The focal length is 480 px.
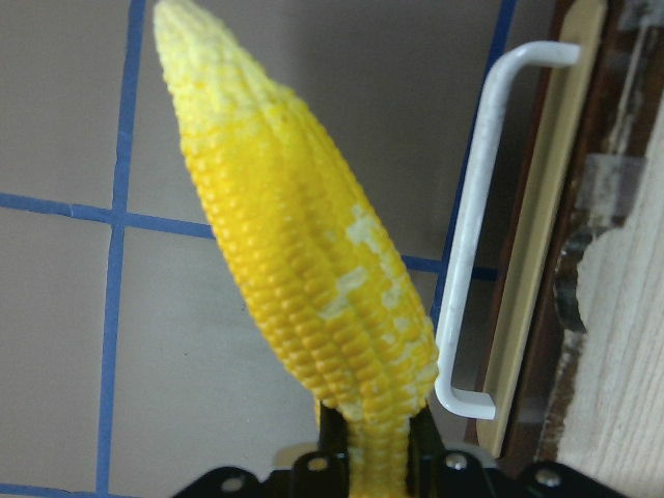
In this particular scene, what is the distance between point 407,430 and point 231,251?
7.0 cm

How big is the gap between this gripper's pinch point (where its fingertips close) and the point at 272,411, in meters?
0.254

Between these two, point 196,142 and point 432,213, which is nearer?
point 196,142

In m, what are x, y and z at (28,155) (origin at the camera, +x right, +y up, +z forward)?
(-0.215, 0.067, 0.337)

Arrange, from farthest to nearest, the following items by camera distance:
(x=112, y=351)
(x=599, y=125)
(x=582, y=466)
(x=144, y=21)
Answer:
(x=112, y=351), (x=144, y=21), (x=582, y=466), (x=599, y=125)

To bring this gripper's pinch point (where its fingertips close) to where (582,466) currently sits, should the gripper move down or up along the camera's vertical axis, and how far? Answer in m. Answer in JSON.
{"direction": "down", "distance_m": 0.063}

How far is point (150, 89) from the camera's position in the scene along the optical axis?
0.331 meters

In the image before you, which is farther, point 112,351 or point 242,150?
point 112,351

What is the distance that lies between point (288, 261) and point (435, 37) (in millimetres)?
268

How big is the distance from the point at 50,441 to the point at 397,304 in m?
0.388

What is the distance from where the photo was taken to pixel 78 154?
33.9cm

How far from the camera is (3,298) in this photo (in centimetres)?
36.3

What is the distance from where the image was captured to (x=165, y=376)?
0.383 meters

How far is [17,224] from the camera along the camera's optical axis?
0.349 m

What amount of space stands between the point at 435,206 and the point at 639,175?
5.96 inches

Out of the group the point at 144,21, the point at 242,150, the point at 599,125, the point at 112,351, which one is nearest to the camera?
the point at 242,150

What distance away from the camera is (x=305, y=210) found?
0.408 ft

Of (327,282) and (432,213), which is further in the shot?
(432,213)

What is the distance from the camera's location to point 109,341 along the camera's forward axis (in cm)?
37.4

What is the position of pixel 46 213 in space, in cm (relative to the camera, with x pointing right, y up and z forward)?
(-20.9, 2.7, 34.8)

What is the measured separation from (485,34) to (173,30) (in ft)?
0.881

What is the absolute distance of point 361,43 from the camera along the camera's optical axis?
1.083ft

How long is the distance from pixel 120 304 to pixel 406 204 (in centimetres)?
22.9

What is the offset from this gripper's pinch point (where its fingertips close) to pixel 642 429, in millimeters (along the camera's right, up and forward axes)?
(156, -40, 102)

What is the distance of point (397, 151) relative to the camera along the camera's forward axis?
1.146ft

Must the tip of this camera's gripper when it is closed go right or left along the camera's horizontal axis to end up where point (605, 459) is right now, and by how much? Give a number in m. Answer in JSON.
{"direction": "right", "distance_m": 0.138}

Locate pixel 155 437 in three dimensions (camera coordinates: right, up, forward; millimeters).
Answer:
(-148, -154, 396)
